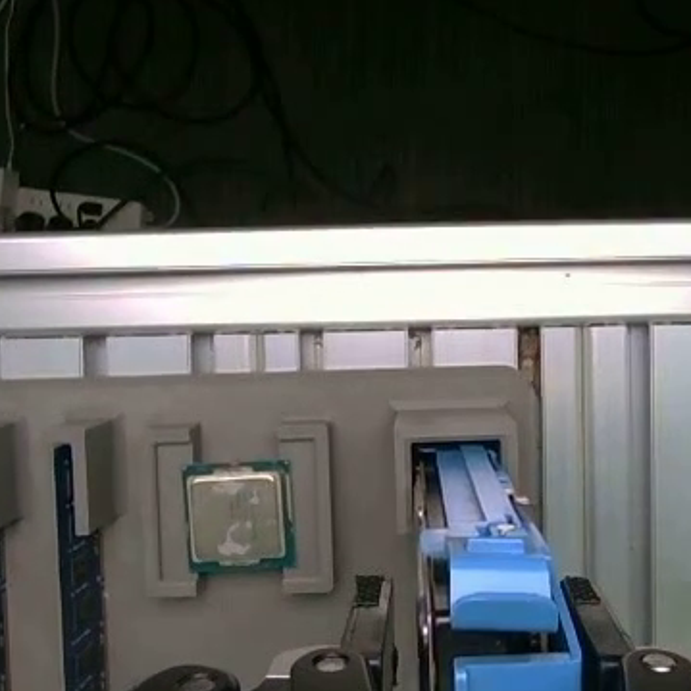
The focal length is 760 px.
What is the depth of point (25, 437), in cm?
26.8
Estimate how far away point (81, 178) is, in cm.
110.1
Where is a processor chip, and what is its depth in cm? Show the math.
Pixel: (235, 501)
Edges: (235, 466), (241, 566)
Size in the image = sqrt((241 - 235)^2 + (566 - 466)^2) = 100 px
True size: about 3.5 cm
Distance from the camera = focal length * true size / size in the image = 760 * 3.5 / 100 = 26.6 cm
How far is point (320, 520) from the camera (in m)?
0.262
